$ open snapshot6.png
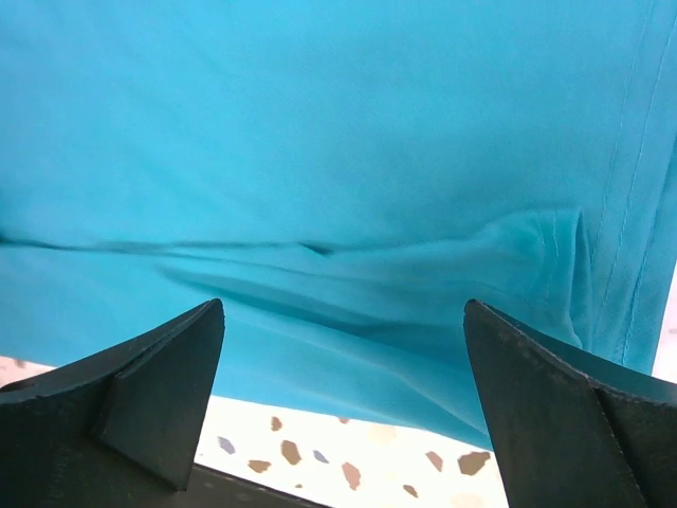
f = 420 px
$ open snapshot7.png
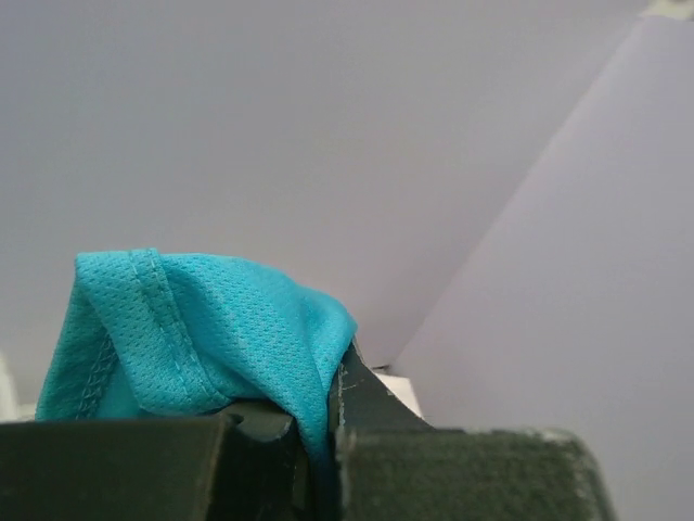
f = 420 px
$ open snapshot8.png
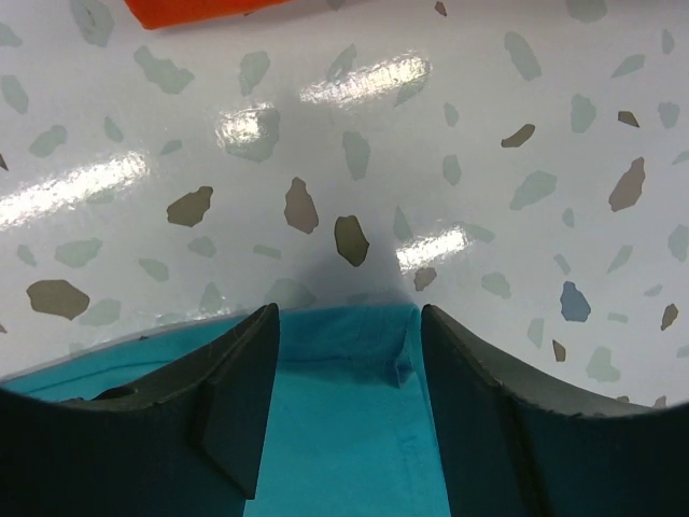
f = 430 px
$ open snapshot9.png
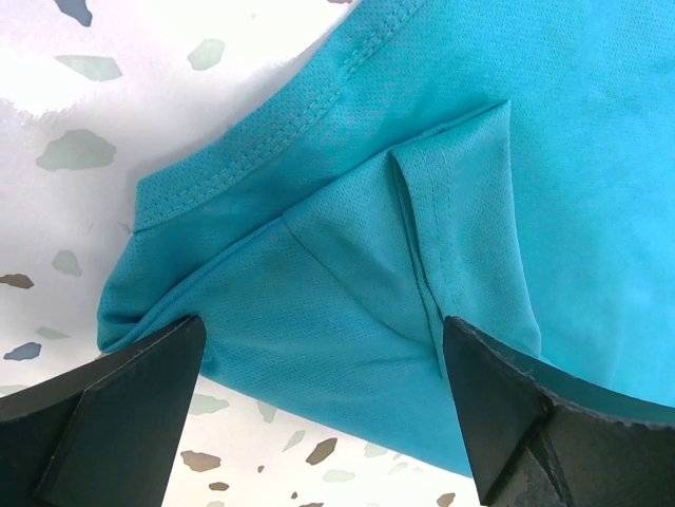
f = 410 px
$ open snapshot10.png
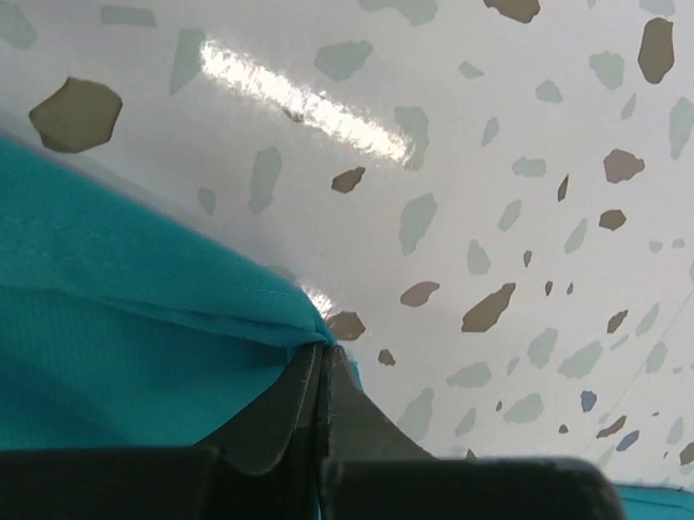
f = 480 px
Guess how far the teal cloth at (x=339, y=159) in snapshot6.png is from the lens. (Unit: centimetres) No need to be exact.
19 centimetres
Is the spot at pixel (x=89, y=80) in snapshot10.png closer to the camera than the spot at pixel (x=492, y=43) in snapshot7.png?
yes
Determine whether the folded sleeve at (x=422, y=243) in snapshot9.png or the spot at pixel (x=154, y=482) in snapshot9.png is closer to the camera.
the spot at pixel (x=154, y=482) in snapshot9.png
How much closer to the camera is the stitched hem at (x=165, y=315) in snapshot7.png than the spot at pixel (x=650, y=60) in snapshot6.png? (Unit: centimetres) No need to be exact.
5 centimetres
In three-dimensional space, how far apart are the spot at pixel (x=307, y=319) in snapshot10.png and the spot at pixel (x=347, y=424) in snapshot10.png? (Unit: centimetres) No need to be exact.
6 centimetres
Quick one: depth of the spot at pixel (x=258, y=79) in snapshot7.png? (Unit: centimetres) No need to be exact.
49 centimetres
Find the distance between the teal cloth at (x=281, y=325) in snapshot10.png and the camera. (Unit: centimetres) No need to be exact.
14 centimetres
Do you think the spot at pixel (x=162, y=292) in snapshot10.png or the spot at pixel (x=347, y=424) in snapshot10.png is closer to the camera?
the spot at pixel (x=347, y=424) in snapshot10.png
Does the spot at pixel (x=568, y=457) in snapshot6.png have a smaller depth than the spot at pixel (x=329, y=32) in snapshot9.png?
yes
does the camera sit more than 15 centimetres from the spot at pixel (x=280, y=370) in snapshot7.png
no
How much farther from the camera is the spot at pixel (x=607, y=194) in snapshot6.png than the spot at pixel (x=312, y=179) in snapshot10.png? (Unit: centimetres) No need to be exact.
3 centimetres
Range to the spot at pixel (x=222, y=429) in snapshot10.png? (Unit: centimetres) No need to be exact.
8 centimetres
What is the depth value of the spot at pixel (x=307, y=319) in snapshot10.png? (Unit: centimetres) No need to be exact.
14 centimetres
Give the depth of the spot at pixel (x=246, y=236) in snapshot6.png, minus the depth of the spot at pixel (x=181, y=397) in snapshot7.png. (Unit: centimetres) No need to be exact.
13 centimetres
